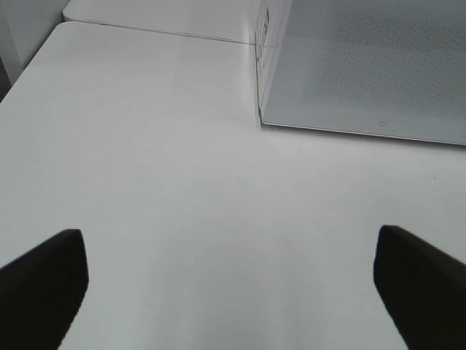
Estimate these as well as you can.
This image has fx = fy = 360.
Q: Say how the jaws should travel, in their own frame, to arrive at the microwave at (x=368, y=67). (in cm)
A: 17.5 cm to the right, then 1.9 cm up, then 35.7 cm forward
